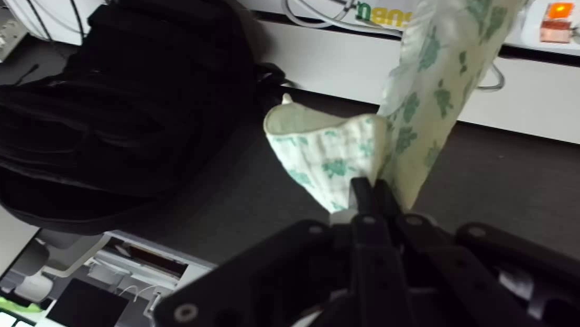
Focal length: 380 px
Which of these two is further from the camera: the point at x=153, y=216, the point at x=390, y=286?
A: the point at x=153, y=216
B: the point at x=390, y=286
A: the point at x=153, y=216
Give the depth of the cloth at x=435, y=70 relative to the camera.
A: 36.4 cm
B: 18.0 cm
B: 18.0 cm
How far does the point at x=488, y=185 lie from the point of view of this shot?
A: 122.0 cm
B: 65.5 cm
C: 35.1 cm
B: 65.5 cm
